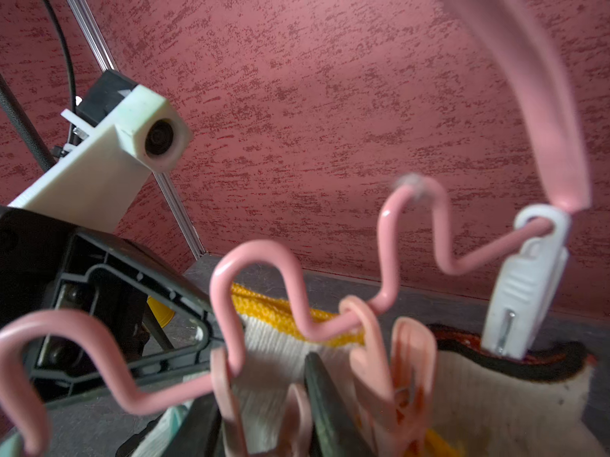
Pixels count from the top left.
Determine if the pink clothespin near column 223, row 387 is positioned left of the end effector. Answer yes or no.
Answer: yes
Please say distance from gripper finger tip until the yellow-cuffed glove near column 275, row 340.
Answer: 10 millimetres
